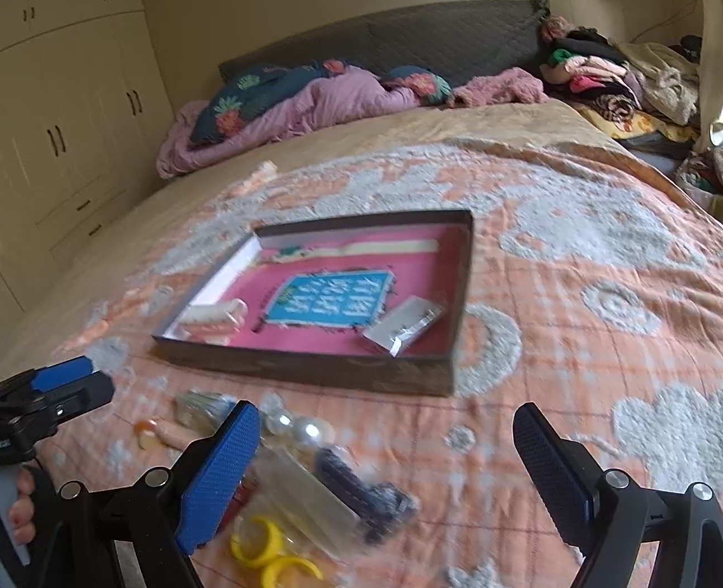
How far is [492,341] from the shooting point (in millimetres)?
251

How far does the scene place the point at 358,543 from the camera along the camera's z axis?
0.536 ft

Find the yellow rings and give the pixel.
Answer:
[277,557]

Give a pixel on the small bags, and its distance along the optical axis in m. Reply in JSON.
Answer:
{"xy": [334, 496], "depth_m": 0.169}

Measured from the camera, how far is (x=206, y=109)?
1355 millimetres

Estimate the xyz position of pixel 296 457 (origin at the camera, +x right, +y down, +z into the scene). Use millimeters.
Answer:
(-43, 103, 200)

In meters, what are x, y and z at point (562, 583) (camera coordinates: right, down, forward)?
(0.101, 0.149, 0.106)

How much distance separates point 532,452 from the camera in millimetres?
88

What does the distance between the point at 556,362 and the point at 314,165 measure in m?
0.790

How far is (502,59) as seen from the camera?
57.96 inches

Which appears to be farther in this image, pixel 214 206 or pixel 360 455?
pixel 214 206

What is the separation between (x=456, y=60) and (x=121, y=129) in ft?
7.790

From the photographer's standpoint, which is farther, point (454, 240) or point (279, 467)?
point (454, 240)

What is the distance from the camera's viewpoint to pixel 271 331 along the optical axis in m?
0.327

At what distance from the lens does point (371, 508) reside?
0.534 ft

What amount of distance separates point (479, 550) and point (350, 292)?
0.853ft

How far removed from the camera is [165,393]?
0.296 m

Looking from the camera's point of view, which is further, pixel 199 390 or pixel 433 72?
pixel 433 72

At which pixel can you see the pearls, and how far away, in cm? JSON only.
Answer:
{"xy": [305, 431], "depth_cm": 20.7}

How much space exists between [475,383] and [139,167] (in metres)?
2.852
